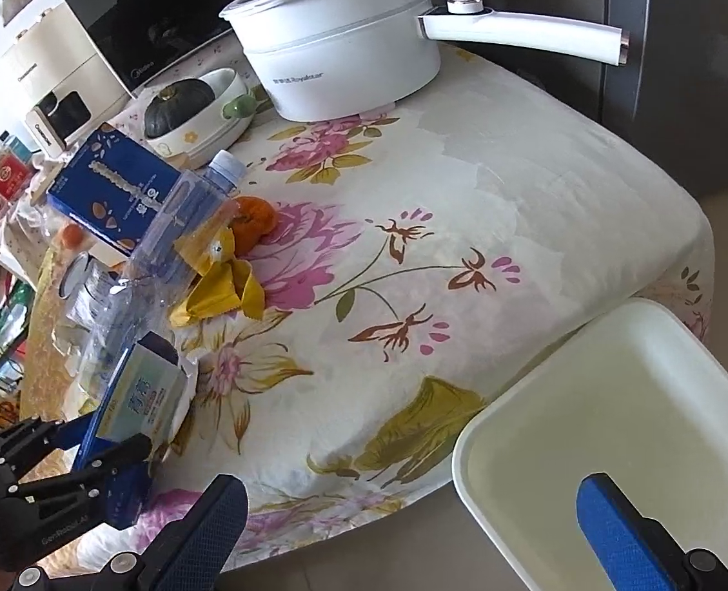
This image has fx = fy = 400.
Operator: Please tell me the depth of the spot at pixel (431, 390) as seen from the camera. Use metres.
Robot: Approx. 0.228 metres.
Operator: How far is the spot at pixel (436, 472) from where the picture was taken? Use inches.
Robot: Approx. 12.6 inches.
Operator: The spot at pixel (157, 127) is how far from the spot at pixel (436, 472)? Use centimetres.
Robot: Approx. 51.3 centimetres.
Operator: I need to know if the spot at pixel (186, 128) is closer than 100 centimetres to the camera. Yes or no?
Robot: Yes.
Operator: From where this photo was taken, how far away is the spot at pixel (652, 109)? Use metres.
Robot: Approx. 0.364 metres.
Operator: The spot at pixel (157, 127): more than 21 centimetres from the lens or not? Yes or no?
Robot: Yes.
